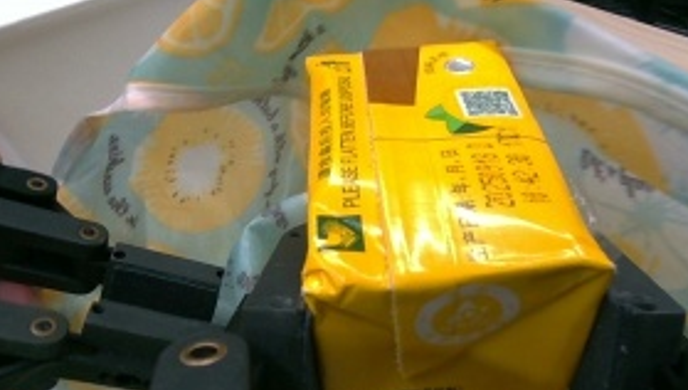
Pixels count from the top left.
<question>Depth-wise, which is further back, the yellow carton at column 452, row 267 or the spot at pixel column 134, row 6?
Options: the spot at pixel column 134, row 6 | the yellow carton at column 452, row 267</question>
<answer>the spot at pixel column 134, row 6</answer>
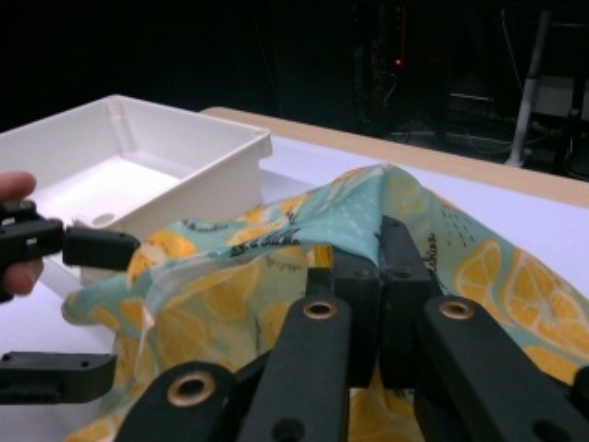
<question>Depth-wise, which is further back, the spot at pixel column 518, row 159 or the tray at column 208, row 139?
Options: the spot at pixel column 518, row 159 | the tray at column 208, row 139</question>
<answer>the spot at pixel column 518, row 159</answer>
